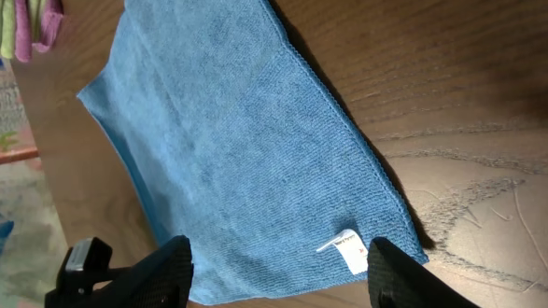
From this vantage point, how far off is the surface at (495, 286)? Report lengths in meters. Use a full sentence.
The surface at (495, 286) sits 0.135 meters from the camera.
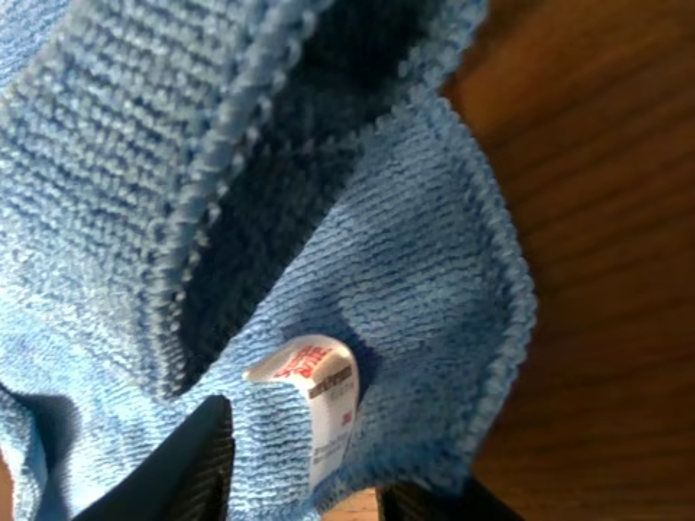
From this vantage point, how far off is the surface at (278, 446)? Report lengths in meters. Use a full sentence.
The surface at (278, 446) sits 0.109 meters from the camera.
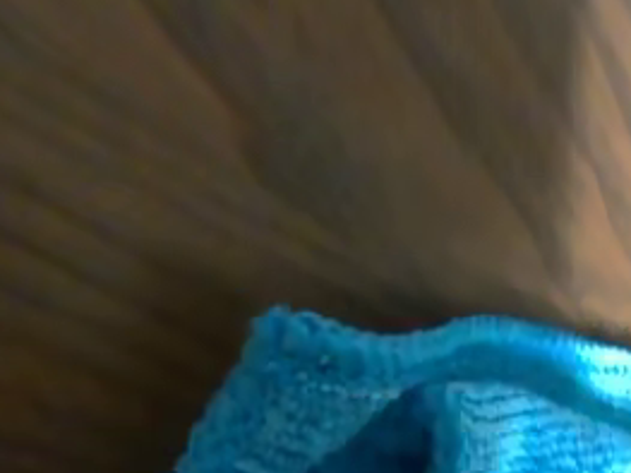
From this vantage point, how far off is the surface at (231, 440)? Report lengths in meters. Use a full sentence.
The surface at (231, 440) sits 0.085 meters from the camera.
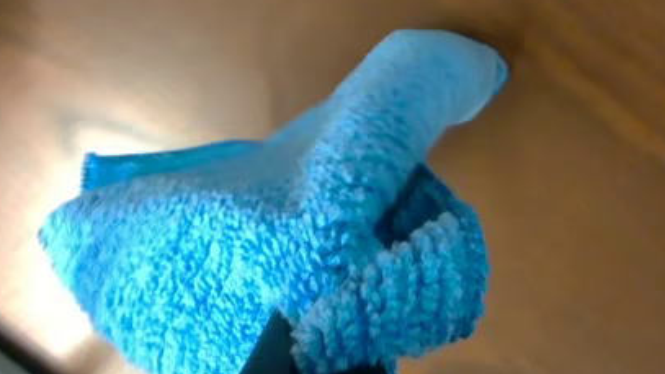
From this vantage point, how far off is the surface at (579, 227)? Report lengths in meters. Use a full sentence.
The surface at (579, 227) sits 0.376 meters from the camera.
